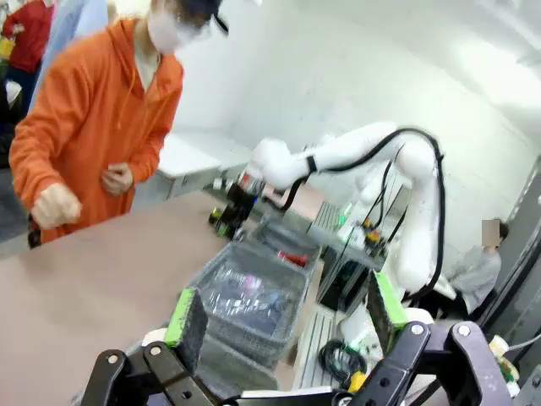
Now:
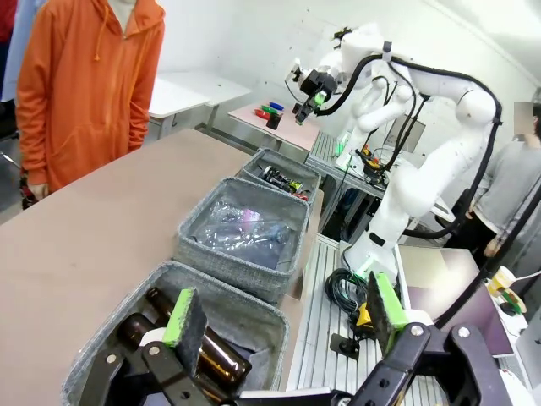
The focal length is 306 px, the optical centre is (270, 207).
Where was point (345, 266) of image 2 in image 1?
[339, 337]
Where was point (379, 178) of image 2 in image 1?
[379, 250]
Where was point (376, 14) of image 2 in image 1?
[385, 88]
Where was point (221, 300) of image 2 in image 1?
[218, 360]
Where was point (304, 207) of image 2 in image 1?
[304, 277]
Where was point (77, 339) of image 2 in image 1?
[77, 378]
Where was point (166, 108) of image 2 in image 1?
[177, 168]
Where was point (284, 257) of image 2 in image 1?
[281, 325]
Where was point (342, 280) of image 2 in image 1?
[336, 351]
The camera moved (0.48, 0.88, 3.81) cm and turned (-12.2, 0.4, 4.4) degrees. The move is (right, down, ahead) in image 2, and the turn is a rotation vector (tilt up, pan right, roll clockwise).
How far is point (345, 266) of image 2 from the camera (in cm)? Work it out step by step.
In image 1: (339, 337)
Lens distortion: too large to triangulate
Estimated depth ≈ 103.3 cm
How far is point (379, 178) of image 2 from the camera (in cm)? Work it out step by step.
In image 1: (379, 250)
Lens distortion: too large to triangulate
Estimated depth ≈ 199.2 cm
